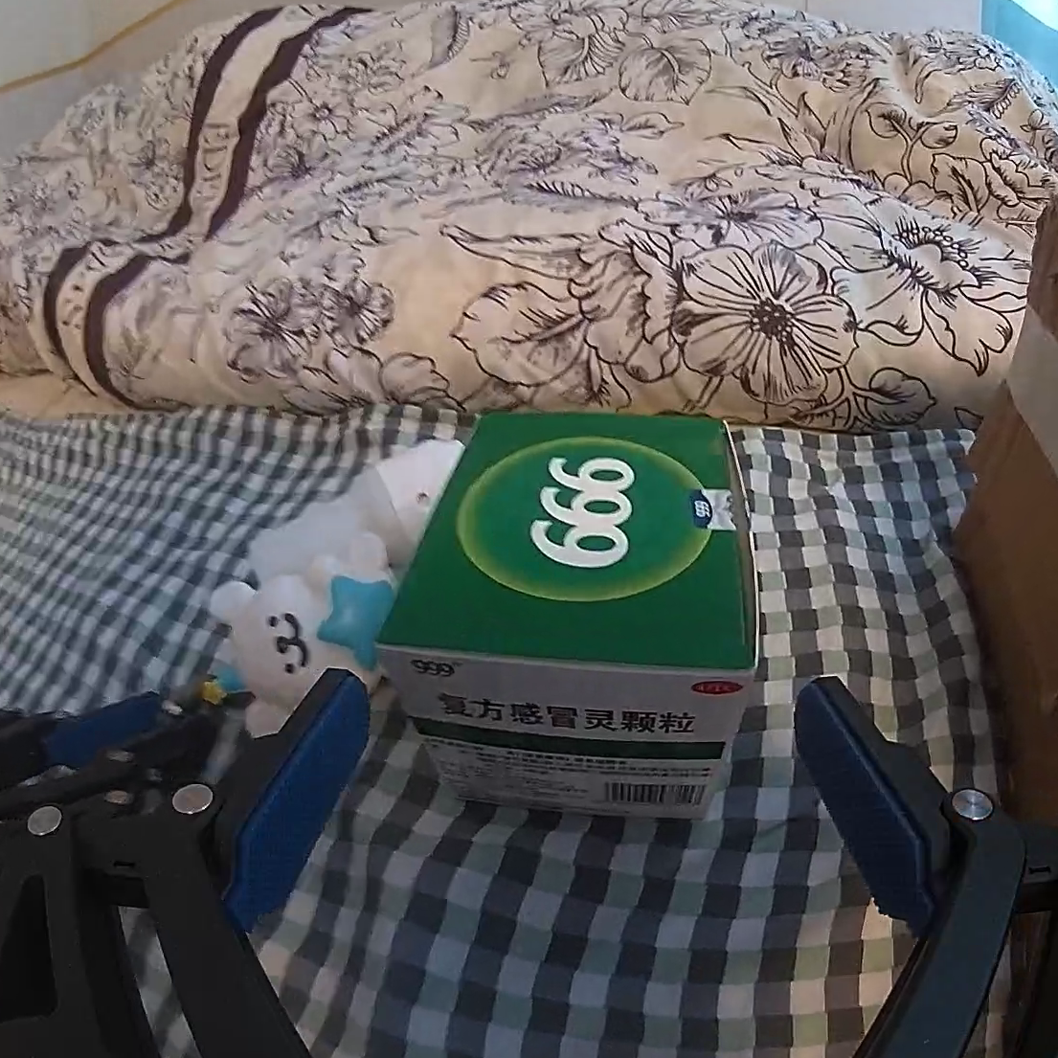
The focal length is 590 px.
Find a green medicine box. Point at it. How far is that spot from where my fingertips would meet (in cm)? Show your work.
Where the fingertips would meet: at (589, 679), depth ≈ 12.9 cm
Green medicine box: at (566, 648), depth ≈ 11.0 cm
Ahead = object depth − fingertip depth = 11.0 − 12.9 = -1.9 cm
Right of the fingertips ≈ -0.5 cm
Down from the fingertips ≈ -1.1 cm
Straight-line distance = √(ahead² + right² + down²) = √((-1.9)² + (-0.5)² + (-1.1)²) = 2.3 cm
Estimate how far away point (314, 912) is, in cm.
12.8
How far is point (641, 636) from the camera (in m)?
0.112
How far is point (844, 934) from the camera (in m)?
0.117
